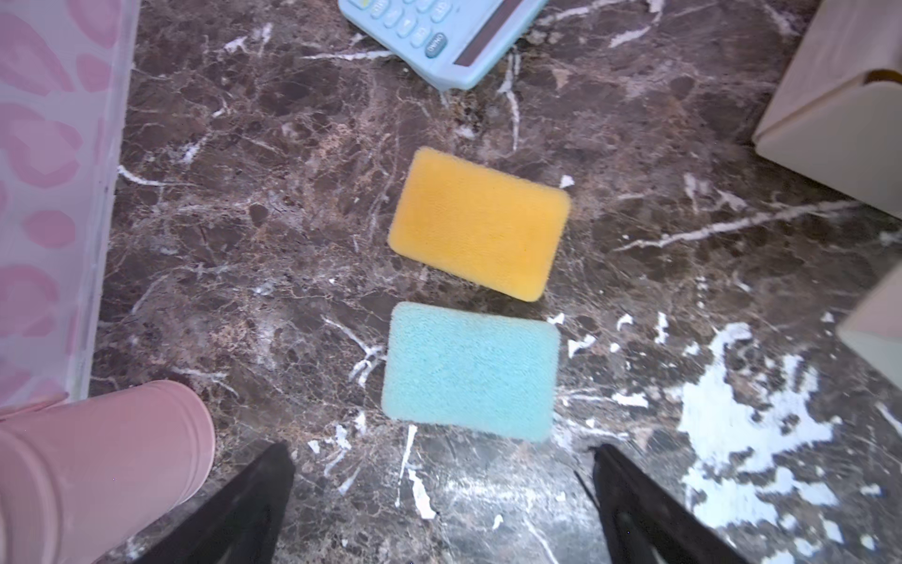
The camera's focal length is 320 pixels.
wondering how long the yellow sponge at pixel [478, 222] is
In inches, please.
~4.2 inches
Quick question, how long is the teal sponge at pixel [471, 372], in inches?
~4.3 inches
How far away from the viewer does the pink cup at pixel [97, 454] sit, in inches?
~6.8 inches
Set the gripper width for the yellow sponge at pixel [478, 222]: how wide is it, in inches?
~2.8 inches
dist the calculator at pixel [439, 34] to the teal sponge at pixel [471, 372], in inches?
~8.5 inches
